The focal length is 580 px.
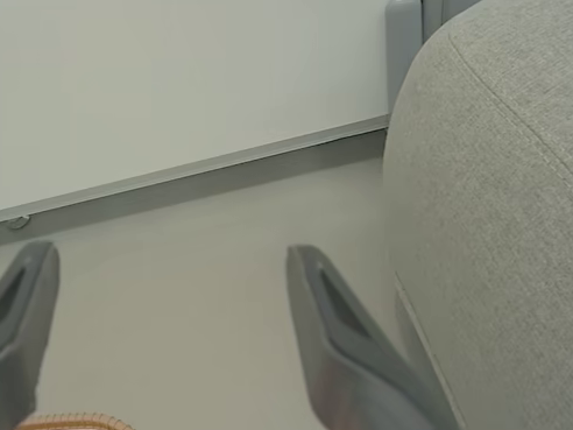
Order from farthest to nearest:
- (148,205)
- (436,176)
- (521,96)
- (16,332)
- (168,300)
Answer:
(148,205)
(168,300)
(436,176)
(521,96)
(16,332)

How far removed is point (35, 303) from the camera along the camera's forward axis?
8.8 centimetres

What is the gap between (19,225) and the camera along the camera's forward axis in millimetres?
846

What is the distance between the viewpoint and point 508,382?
331mm

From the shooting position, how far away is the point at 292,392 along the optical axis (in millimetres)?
592

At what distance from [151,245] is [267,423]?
1.009 ft

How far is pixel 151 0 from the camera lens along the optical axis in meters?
0.622

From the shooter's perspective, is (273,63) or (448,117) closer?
(448,117)

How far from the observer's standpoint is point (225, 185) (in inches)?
33.22

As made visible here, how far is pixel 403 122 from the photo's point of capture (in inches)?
17.78

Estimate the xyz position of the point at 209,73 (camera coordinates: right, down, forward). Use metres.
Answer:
(-0.093, -0.172, 0.696)

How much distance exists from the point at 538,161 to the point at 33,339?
29.4 centimetres

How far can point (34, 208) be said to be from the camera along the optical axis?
0.765 metres

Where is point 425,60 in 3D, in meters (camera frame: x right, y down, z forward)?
(0.097, -0.112, 0.444)

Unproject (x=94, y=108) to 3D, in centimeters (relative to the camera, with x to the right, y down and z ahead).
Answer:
(-23.8, -13.4, 68.9)

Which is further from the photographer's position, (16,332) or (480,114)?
(480,114)

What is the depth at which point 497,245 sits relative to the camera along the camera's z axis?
13.23 inches

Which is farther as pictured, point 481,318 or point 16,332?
point 481,318

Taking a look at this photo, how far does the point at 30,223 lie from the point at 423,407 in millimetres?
873

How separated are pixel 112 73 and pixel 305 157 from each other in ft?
1.048

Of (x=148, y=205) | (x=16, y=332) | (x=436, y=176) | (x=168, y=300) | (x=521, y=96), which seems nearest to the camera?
(x=16, y=332)

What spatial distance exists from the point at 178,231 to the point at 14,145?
0.253m

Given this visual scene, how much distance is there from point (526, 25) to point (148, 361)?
0.481m
